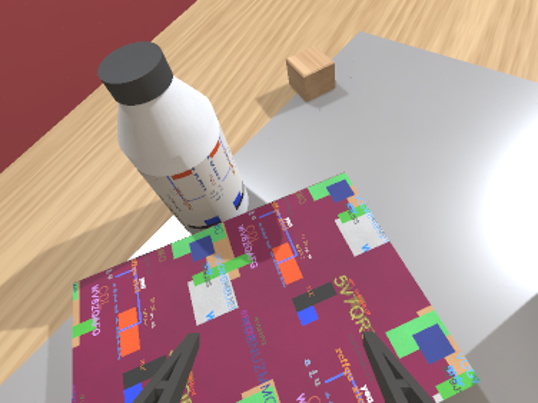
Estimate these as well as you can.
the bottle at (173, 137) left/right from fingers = left: 52 mm
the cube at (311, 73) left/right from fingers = right: 27 mm
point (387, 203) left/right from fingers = right: 75 mm
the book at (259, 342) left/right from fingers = left: 10 mm
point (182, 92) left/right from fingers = left: 48 mm
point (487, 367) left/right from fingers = right: 105 mm
